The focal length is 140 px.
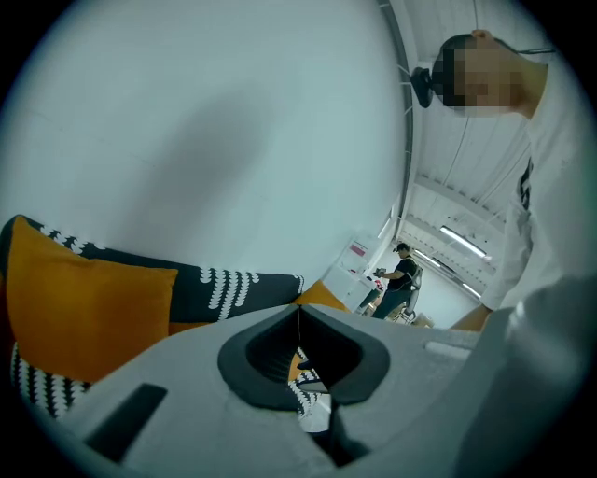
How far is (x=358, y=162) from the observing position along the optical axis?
36.73 inches

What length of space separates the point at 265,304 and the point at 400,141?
7.361ft

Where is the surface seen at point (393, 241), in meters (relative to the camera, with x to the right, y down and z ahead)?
(4.071, 0.222, 5.483)

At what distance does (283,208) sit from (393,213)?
12.583 feet

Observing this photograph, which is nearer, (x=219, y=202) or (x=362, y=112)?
(x=219, y=202)

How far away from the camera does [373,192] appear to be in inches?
55.58

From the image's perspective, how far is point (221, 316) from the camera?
564 mm

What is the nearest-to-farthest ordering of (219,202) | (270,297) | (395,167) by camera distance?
(219,202), (270,297), (395,167)

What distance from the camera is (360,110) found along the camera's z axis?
2.190 ft

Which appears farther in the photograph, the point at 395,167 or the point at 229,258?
the point at 395,167

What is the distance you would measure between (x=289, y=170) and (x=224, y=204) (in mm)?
311

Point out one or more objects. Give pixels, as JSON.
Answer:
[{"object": "orange cushion", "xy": [84, 308]}, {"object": "person", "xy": [401, 272]}]

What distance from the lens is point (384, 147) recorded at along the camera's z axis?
1.11m

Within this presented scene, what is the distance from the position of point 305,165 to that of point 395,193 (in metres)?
2.41

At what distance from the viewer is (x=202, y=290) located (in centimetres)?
47.7

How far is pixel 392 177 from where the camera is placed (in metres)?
1.66

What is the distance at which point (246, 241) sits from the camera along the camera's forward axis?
61.4 cm

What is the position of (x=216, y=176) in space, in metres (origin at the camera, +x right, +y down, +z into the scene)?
(-0.271, -0.195, 0.404)
